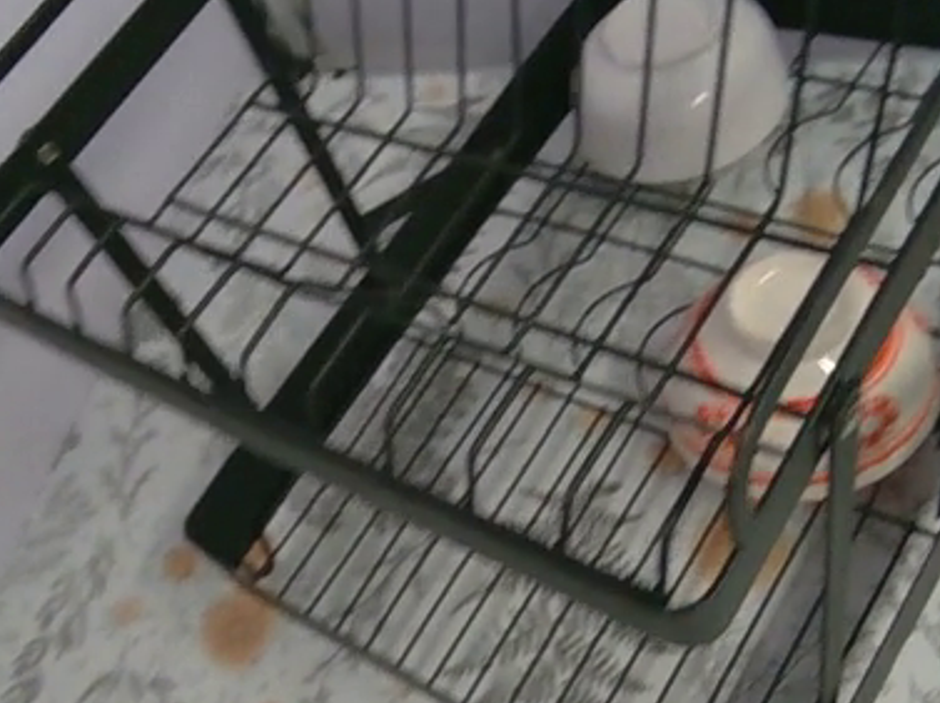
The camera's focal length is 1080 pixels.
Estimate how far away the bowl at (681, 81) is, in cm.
53.0
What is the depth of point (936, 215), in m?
0.23
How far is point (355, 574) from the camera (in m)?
0.52
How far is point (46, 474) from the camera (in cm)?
61.5
